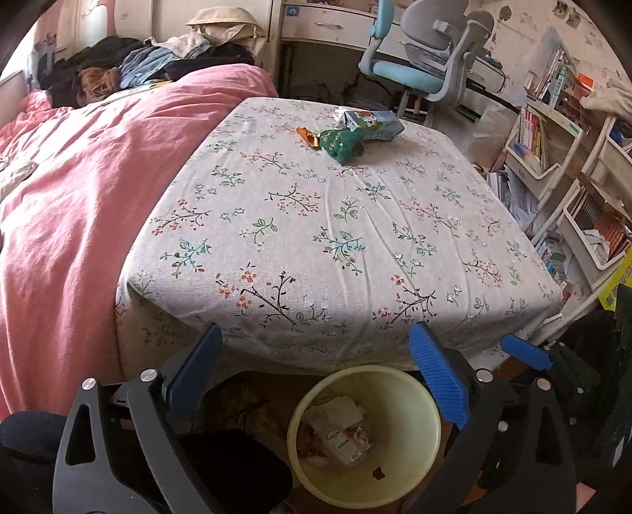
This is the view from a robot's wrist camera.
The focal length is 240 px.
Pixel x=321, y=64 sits 48.4 inches from the camera.
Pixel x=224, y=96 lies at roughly 15.7 inches from the camera.
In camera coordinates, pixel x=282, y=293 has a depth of 6.6 inches.
